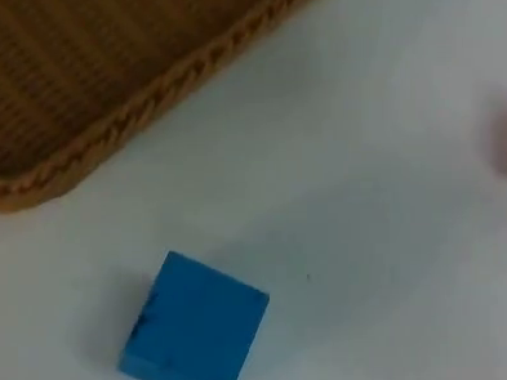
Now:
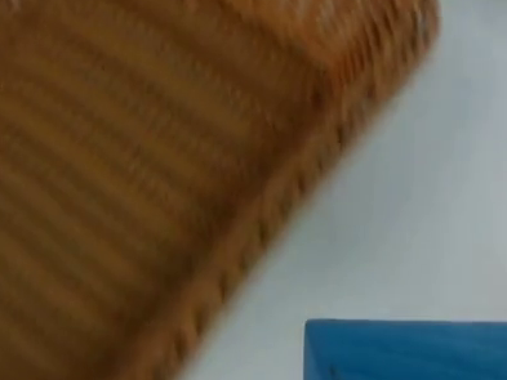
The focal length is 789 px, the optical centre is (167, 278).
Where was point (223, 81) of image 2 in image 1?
out of view
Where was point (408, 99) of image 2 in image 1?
out of view
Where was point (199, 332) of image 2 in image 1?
[214, 62]
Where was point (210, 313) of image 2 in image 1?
[225, 52]
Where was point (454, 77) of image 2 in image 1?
out of view
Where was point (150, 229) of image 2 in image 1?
[174, 20]
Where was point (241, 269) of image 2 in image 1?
[251, 30]
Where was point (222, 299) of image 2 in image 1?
[234, 45]
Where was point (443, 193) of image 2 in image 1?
[386, 58]
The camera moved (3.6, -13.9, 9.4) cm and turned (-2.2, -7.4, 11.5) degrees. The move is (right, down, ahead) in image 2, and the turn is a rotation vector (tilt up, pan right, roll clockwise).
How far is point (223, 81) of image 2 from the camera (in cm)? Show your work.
Same point in image 1: out of view, so can't triangulate
Estimated depth ≈ 34.5 cm
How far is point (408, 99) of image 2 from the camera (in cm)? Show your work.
Same point in image 1: out of view, so can't triangulate
Estimated depth ≈ 36.4 cm
